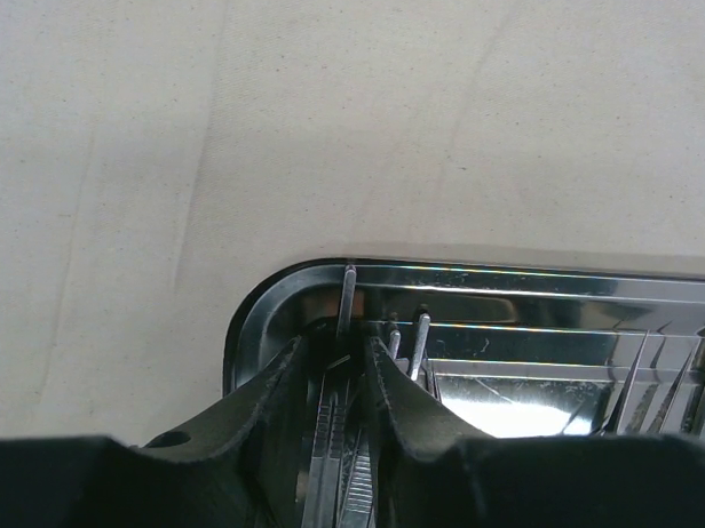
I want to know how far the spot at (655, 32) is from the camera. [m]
It's roughly 0.141 m from the lens.
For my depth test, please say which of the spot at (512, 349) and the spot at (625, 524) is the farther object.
The more distant is the spot at (512, 349).
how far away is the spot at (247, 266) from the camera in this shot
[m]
I'd say 0.146 m.
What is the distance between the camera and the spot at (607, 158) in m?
That's 0.145 m.
